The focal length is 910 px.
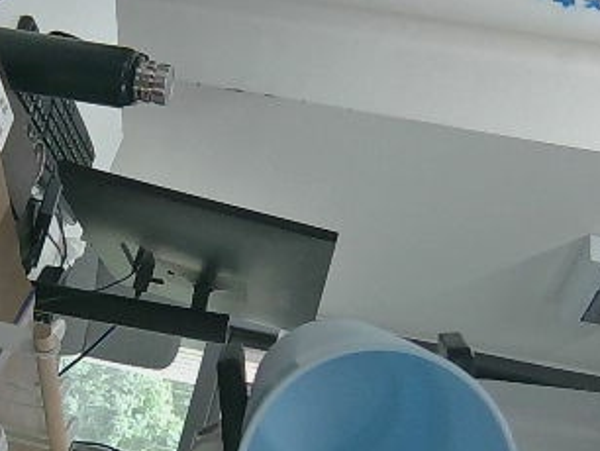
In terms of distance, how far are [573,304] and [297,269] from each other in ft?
6.007

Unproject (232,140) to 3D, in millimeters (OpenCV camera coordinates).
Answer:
(-188, -236, 2530)

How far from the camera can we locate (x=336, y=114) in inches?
94.79

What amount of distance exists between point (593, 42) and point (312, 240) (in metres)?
1.802

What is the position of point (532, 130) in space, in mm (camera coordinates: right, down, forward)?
(573, -235, 2401)

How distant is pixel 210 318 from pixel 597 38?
170.3 centimetres

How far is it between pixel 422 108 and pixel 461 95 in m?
0.118

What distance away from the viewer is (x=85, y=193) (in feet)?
3.363

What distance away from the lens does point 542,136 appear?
239.0 centimetres

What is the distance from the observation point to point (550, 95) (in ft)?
8.138

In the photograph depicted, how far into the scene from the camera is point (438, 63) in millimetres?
2524

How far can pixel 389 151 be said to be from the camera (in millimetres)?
2478

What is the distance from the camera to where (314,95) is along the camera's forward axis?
241.6 cm

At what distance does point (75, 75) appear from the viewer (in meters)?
1.028

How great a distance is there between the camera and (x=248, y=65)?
96.96 inches

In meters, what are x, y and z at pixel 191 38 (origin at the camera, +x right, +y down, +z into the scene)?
(-0.299, -0.514, 2.513)
